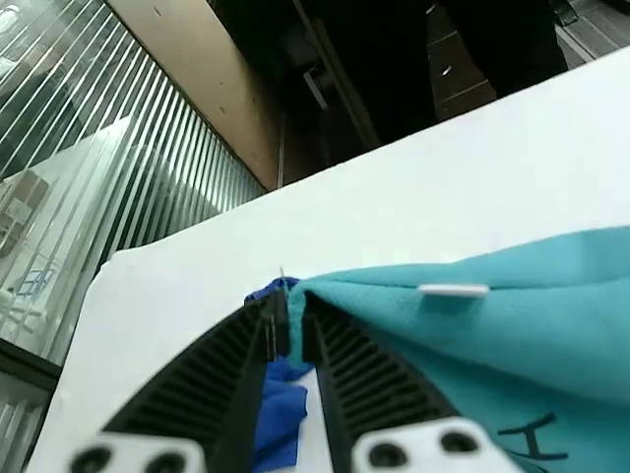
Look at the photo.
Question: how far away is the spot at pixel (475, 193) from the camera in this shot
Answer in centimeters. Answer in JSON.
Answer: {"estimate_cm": 44.7}

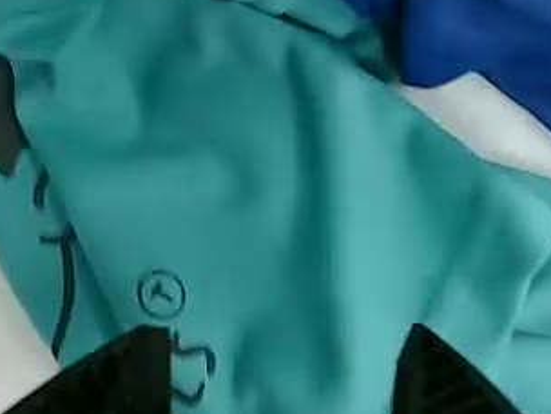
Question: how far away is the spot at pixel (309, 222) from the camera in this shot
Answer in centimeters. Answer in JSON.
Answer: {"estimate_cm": 18.5}

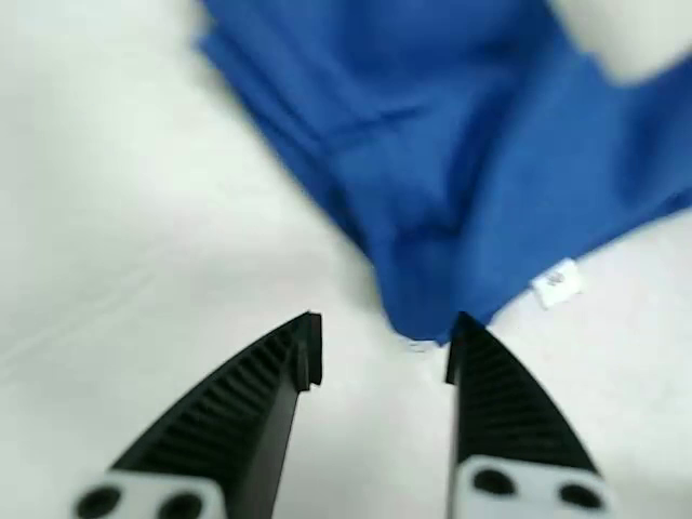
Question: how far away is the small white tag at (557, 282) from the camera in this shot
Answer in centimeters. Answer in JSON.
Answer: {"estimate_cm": 17.3}

